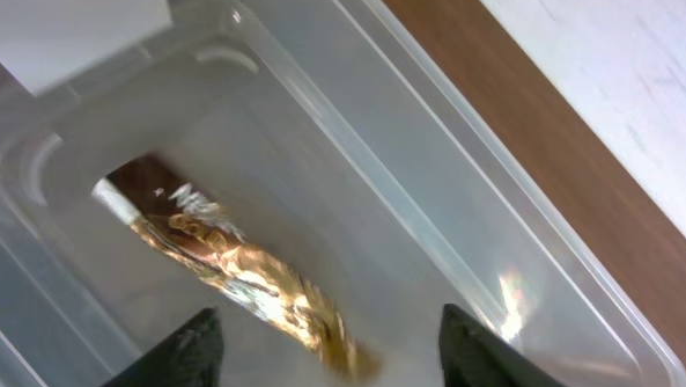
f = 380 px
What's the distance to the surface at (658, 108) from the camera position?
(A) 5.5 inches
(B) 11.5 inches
(B) 11.5 inches
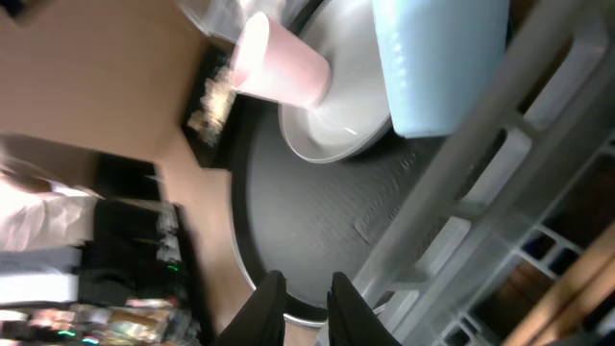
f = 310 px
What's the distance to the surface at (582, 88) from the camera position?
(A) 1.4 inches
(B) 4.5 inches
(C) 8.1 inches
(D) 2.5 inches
(B) 4.5 inches
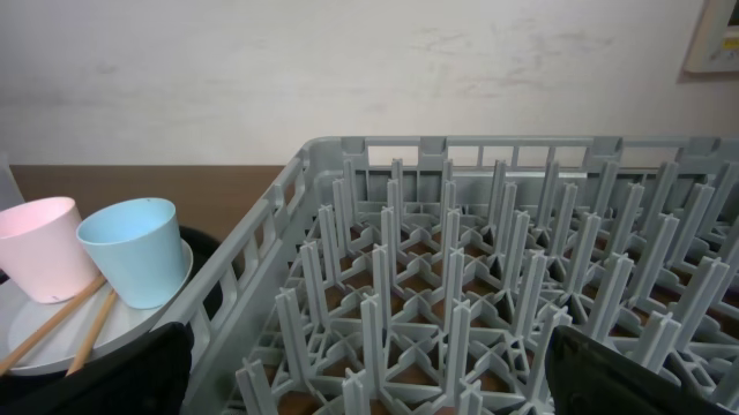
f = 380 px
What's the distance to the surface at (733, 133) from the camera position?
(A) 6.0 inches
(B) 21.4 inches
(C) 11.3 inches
(B) 21.4 inches
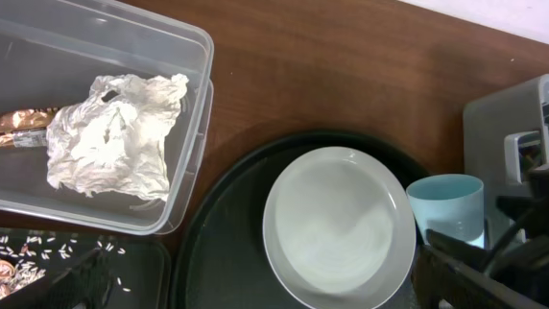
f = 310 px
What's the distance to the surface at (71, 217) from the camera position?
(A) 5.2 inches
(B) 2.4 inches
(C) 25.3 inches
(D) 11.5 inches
(D) 11.5 inches
